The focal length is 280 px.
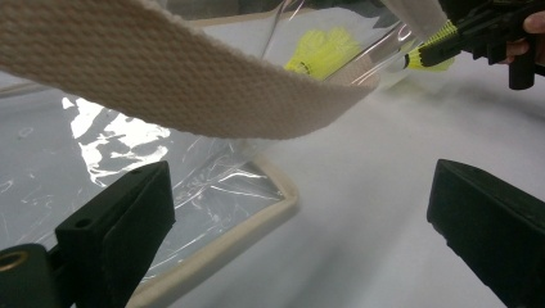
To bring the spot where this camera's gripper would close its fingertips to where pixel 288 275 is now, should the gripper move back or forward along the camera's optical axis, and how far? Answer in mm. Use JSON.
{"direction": "forward", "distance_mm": 40}

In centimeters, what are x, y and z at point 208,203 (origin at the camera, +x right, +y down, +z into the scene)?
(-4.1, 3.2, 18.1)

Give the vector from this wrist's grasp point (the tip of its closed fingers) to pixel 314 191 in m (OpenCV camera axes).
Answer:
(0.021, 0.020, 0.090)

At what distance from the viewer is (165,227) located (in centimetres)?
8.5

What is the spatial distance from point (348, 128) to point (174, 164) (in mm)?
163

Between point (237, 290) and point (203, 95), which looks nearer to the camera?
point (203, 95)

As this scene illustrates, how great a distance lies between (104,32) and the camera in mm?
47

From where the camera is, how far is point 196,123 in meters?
0.06

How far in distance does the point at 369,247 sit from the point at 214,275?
0.314 feet

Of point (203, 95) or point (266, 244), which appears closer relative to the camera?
point (203, 95)

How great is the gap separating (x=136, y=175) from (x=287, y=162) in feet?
0.50

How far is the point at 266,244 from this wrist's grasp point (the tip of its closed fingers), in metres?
0.07

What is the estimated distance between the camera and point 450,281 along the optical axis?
0.538 feet

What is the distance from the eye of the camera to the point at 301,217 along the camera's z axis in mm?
185

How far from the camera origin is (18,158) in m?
0.19

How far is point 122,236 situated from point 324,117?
6.3 centimetres

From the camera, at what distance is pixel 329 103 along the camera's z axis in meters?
0.08

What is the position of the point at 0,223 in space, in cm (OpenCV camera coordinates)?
(-15.2, 3.9, 15.5)

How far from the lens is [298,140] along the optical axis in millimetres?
246

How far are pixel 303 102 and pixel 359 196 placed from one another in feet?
0.49

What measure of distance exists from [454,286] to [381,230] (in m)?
0.05

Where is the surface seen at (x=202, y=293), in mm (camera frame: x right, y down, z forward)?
(-36, 70, 140)

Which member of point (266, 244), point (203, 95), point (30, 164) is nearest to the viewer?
point (203, 95)

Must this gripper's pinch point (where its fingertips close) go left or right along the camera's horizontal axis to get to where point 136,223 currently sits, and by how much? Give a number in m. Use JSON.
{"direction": "left", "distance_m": 0.044}

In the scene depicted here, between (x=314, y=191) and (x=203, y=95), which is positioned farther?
(x=314, y=191)

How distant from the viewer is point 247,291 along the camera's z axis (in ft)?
0.47

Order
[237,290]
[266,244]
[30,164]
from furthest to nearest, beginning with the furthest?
[30,164] > [266,244] > [237,290]
